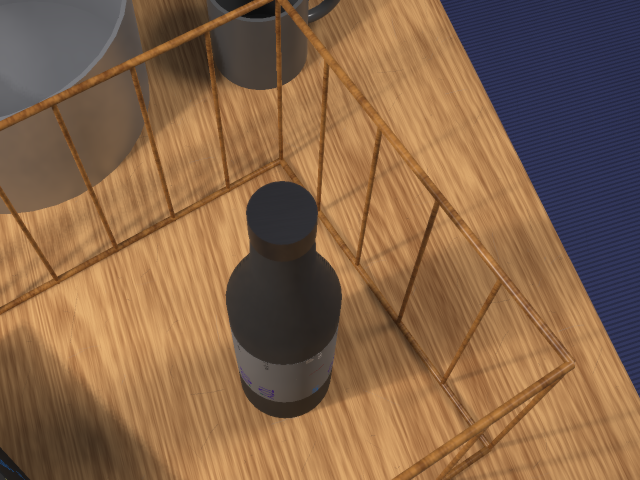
[request] Camera-to-bottle at (284, 304) range?
[reply] Around 40.2 centimeters
[request] Camera-to-spot at pixel (615, 167) range?
[reply] Around 168.8 centimeters
[request] Camera-to-spot at pixel (290, 107) range?
[reply] Around 65.6 centimeters
[request] Camera-to-spot at pixel (140, 122) range?
[reply] Around 63.4 centimeters
[request] Camera-to-spot at pixel (415, 40) range?
[reply] Around 68.7 centimeters
[request] Camera-to-spot at pixel (273, 191) range?
[reply] Around 36.0 centimeters
[request] How much farther into the scene does the spot at pixel (549, 105) lie than the spot at pixel (306, 448)?
[reply] Around 120.4 centimeters
